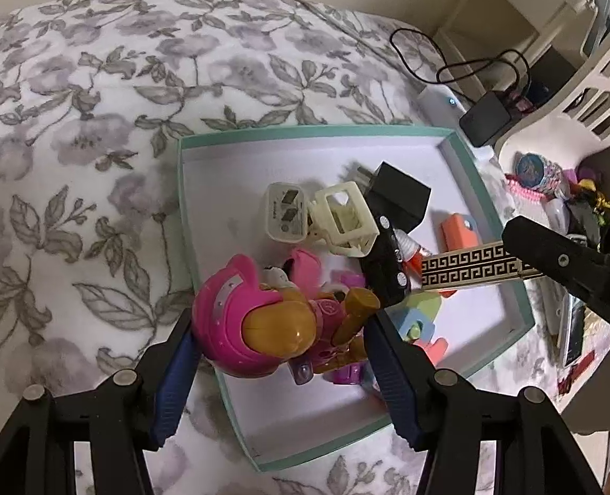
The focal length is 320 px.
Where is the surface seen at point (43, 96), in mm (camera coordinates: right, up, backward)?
(-250, 145, -210)

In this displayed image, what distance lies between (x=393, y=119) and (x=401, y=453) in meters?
0.33

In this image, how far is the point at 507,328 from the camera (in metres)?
0.28

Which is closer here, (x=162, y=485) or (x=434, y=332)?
(x=162, y=485)

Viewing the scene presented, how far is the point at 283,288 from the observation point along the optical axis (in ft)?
0.35

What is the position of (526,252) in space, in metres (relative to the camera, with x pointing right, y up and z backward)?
(0.100, -0.004, -0.121)

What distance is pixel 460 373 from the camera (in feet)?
0.79

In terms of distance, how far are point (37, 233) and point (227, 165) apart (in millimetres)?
161

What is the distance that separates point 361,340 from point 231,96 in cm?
24.9

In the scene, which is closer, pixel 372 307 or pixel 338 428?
pixel 372 307

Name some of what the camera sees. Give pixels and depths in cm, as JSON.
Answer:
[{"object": "floral bed", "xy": [20, 187], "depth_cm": 18.3}, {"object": "teal-rimmed tray", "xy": [283, 419], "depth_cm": 19.4}]

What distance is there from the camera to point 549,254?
0.358 ft

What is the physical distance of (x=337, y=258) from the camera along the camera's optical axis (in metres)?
0.25

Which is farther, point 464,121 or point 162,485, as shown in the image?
point 464,121

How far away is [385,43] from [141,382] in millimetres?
500

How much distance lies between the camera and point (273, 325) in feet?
0.30

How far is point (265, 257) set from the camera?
21.4cm

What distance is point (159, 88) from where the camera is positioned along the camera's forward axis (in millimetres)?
252
